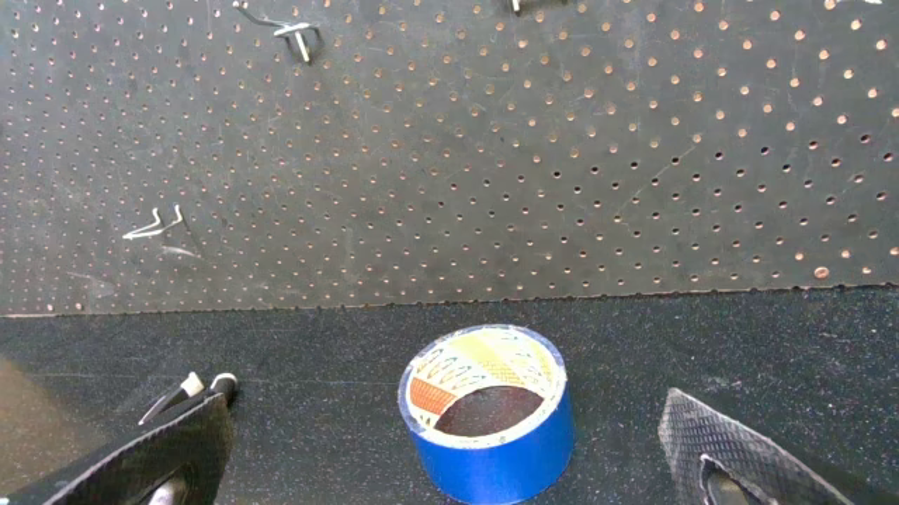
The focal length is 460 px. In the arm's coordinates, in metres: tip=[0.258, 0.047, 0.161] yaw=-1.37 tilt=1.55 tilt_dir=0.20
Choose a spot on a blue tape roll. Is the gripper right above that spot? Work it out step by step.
Blue tape roll: at (495, 469)
Where the gripper would land: below the picture
Gap right in the picture ≈ -0.004 m
Gap up in the picture ≈ 0.068 m
Picture right, in the arm's axes = (cos(yaw), sin(yaw)) = (cos(-1.37), sin(-1.37)) = (0.199, -0.980)
Picture up, in the arm's axes = (-sin(yaw), cos(yaw)) = (0.980, 0.199)
Move = gap right × picture right + gap up × picture up = -0.004 × (0.199, -0.980) + 0.068 × (0.980, 0.199) = (0.066, 0.017) m
Goal = tip + move = (0.258, 0.047) + (0.066, 0.017) = (0.324, 0.064) m
Length of the move = √(0.066² + 0.017²) = 0.068 m
Lined up (within 0.02 m)? 0.068 ≥ 0.02, so no
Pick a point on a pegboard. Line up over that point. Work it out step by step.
Pegboard: at (587, 147)
Where the gripper would land: below the picture
Gap right in the picture ≈ 0.087 m
Gap up in the picture ≈ 0.241 m
Picture right, in the arm's axes = (cos(yaw), sin(yaw)) = (cos(-1.37), sin(-1.37)) = (0.199, -0.980)
Picture up, in the arm's axes = (-sin(yaw), cos(yaw)) = (0.980, 0.199)
Move = gap right × picture right + gap up × picture up = 0.087 × (0.199, -0.980) + 0.241 × (0.980, 0.199) = (0.253, -0.037) m
Goal = tip + move = (0.258, 0.047) + (0.253, -0.037) = (0.511, 0.010) m
Length of the move = √(0.253² + (-0.037)²) = 0.256 m
Lined up already (within 0.02 m)? 0.256 ≥ 0.02, so no
